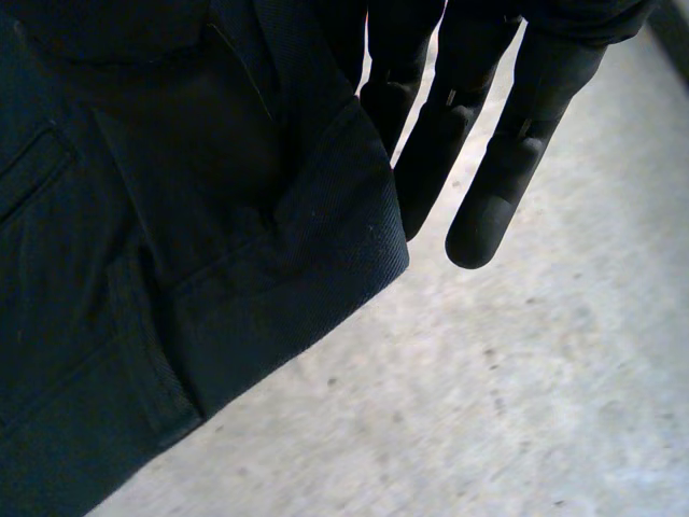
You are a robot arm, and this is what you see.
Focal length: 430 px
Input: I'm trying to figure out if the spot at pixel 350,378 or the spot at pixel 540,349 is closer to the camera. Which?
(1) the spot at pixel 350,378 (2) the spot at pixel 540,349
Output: (1) the spot at pixel 350,378
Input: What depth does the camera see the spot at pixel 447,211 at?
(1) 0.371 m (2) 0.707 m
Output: (2) 0.707 m
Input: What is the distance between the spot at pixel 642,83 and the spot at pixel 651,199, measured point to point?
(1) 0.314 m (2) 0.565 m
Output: (1) 0.314 m
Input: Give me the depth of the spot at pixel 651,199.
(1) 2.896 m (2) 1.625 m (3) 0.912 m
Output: (3) 0.912 m
